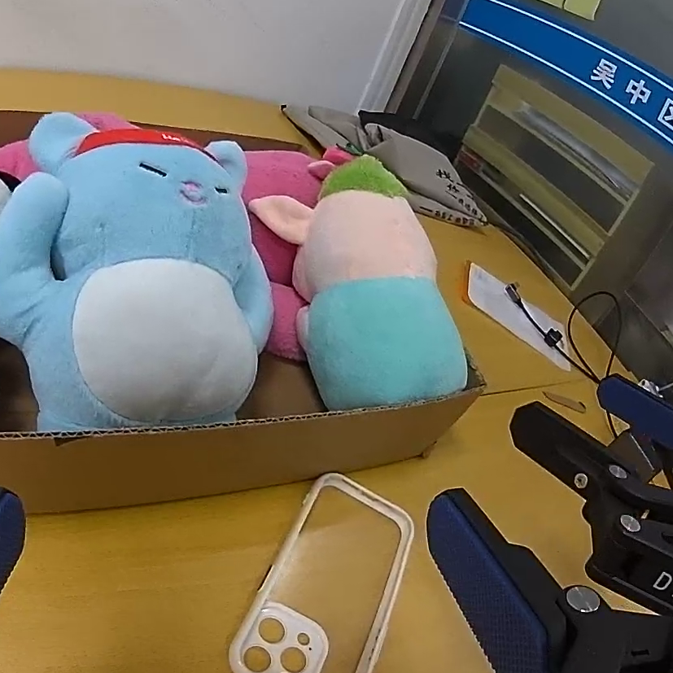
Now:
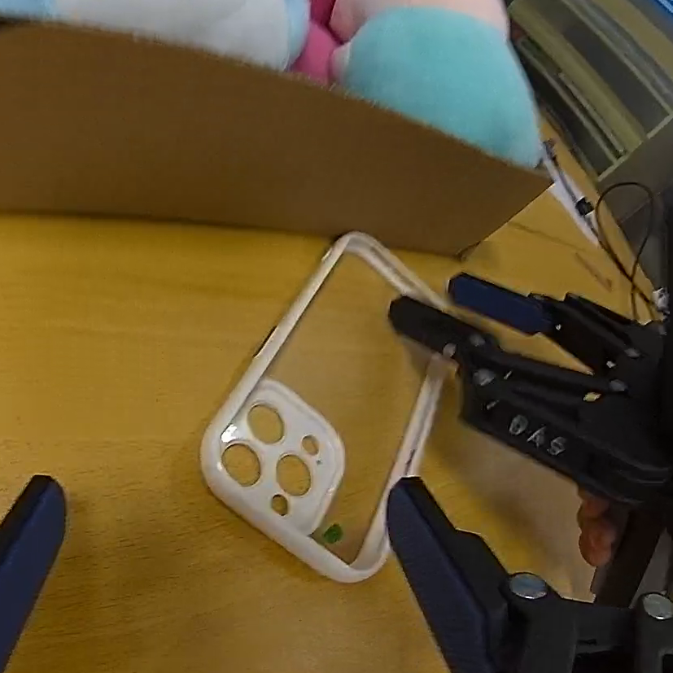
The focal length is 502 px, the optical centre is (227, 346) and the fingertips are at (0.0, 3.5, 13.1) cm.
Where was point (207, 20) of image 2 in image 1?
[193, 382]
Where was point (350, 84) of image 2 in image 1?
[312, 354]
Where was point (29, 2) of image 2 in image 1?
[70, 386]
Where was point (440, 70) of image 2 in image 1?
[376, 346]
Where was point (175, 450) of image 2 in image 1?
[208, 659]
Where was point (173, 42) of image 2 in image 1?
[176, 425]
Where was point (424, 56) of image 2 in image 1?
[363, 335]
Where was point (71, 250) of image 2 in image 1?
[118, 535]
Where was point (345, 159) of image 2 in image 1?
[307, 447]
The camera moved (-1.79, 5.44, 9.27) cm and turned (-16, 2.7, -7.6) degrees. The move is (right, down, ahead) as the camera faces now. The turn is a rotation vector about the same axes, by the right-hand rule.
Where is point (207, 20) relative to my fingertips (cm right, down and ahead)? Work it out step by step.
Same point in image 1: (193, 382)
Lens distortion: too large to triangulate
Depth ≈ 14.1 cm
Right of the camera ≈ -0.6 cm
Down from the camera ≈ -10.8 cm
Offset = (right, down, depth) − fingertips = (-0.6, -10.8, 14.1) − (0.0, 3.5, 13.1) = (-0.6, -14.3, 1.0) cm
Between the fingers? no
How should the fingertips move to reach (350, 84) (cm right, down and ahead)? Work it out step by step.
Same point in image 1: (312, 354)
Lens distortion: too large to triangulate
Depth ≈ 22.8 cm
Right of the camera ≈ 6.4 cm
Down from the camera ≈ -13.5 cm
Offset = (right, down, depth) − fingertips = (6.4, -13.5, 22.8) − (0.0, 3.5, 13.1) = (6.4, -17.0, 9.7) cm
Between the fingers? no
